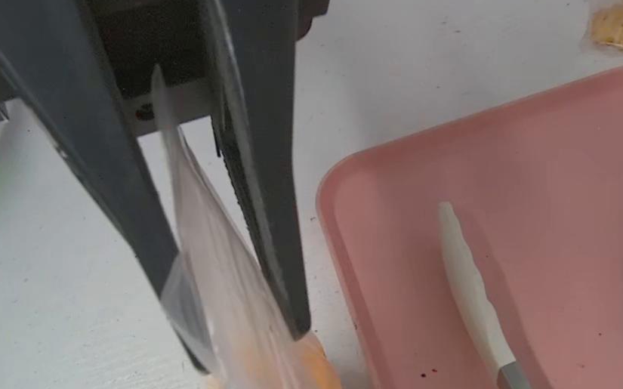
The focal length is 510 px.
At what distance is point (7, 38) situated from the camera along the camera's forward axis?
9.5 cm

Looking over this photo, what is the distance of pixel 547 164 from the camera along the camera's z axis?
13.63 inches

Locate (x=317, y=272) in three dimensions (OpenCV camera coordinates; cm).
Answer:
(0.3, 4.6, 31.0)

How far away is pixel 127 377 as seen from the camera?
10.26 inches

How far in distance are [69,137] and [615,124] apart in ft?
1.18

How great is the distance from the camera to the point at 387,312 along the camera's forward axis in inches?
11.31

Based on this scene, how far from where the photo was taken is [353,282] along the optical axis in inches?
11.68

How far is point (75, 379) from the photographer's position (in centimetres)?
25.9

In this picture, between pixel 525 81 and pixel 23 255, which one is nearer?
pixel 23 255

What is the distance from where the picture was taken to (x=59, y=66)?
97 millimetres

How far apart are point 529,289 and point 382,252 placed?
0.08 metres

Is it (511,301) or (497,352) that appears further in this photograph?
(511,301)

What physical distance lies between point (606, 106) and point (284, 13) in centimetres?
32.5

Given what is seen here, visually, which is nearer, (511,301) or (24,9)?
(24,9)

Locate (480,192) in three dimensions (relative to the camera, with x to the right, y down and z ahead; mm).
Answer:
(104, 2, 337)

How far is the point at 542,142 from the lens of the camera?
0.36 m

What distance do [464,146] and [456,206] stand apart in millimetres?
49

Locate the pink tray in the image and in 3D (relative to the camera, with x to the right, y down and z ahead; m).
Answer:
[607, 175], at (0.177, -0.007, 0.336)
